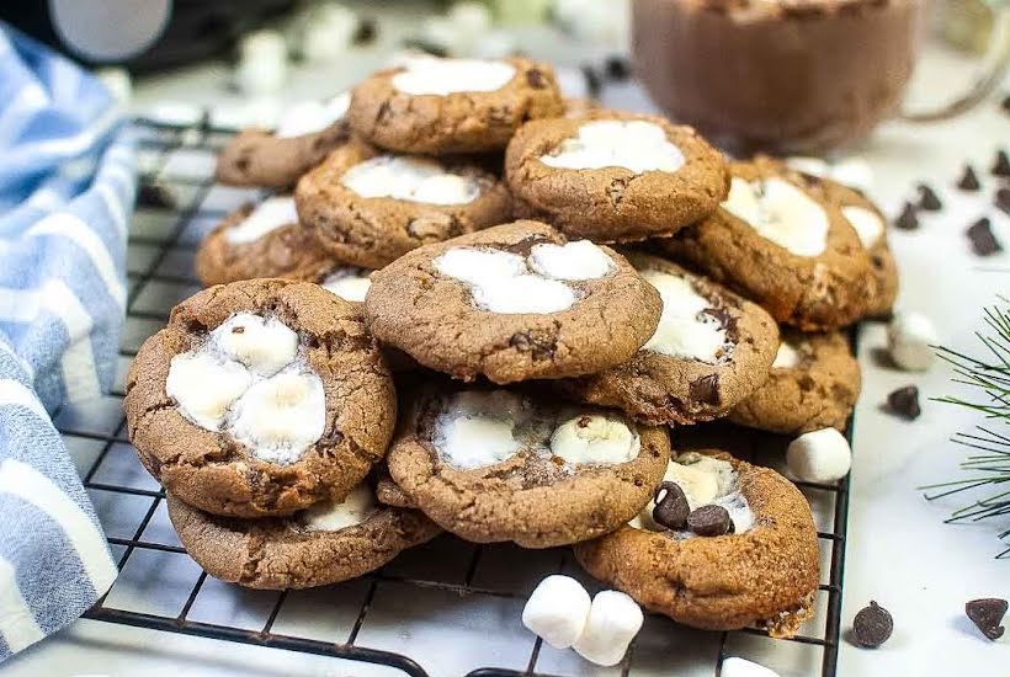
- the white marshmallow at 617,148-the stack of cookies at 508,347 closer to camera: The stack of cookies
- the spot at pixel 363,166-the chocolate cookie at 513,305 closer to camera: The chocolate cookie at 513,305
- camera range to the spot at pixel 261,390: 470 mm
